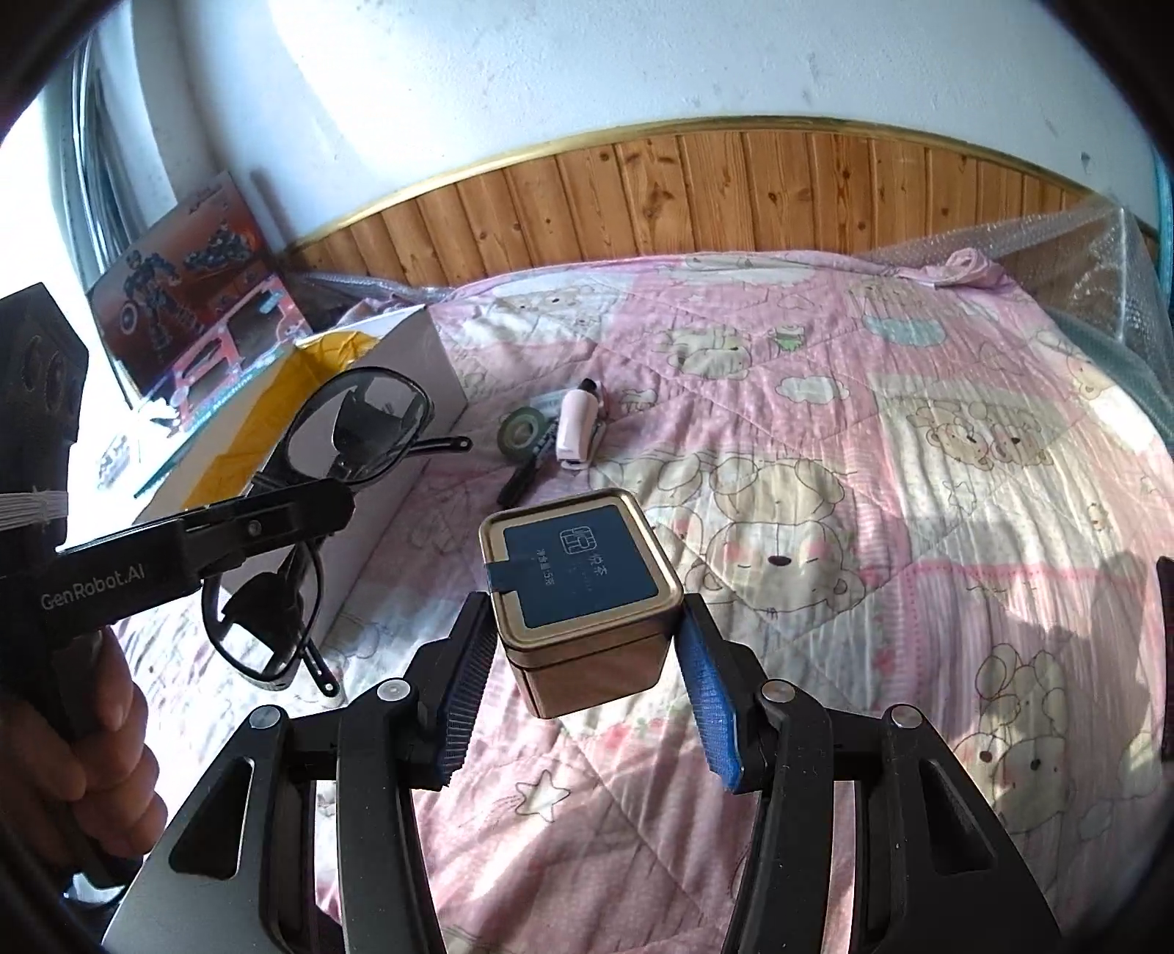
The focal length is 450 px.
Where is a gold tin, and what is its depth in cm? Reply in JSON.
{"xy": [569, 660], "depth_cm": 10.9}
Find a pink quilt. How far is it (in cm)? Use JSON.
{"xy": [963, 494], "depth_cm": 24.0}
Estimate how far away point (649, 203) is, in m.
0.574
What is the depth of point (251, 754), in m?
0.051
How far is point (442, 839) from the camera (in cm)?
17.5
